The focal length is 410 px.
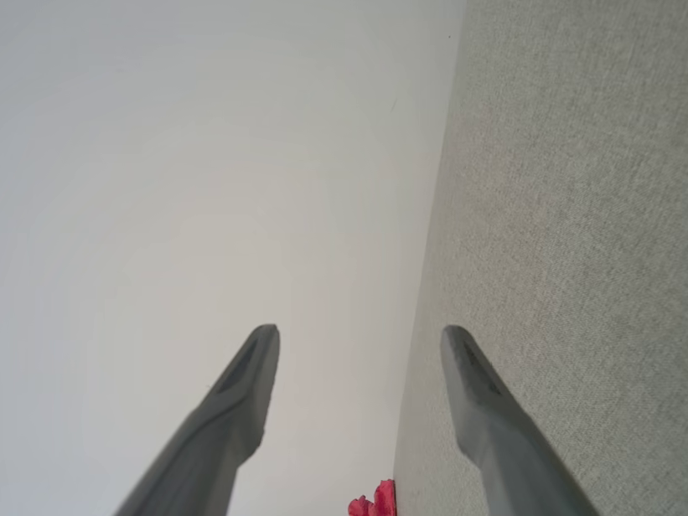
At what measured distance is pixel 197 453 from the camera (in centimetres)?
7.3

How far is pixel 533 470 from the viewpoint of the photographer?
6.7 cm

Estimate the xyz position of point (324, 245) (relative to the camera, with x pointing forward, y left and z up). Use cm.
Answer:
(65.3, 3.0, 1.9)

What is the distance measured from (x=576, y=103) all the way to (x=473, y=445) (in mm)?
153

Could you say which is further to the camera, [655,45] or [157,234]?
[157,234]

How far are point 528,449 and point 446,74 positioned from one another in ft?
1.821

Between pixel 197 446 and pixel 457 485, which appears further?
pixel 457 485

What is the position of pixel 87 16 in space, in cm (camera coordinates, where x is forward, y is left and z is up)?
(48.6, 29.6, 27.9)

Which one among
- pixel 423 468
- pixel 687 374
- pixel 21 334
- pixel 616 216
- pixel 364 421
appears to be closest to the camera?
pixel 687 374

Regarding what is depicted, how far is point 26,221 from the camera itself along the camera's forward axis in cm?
59.5

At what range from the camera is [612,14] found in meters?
0.151

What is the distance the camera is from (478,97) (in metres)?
0.277

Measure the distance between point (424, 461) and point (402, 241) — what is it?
13.32 inches

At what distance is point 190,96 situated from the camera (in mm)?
537

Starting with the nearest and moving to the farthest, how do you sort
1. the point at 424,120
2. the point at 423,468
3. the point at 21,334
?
the point at 423,468
the point at 424,120
the point at 21,334

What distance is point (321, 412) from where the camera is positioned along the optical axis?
828 millimetres

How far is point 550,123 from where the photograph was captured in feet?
0.622

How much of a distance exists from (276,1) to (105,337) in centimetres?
57.4

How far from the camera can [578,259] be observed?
17.0cm

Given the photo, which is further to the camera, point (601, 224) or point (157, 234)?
point (157, 234)

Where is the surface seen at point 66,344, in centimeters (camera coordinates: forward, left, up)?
(69.9, 46.1, -14.5)

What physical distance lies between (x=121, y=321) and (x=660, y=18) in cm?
74.8

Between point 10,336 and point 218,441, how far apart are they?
0.800 m
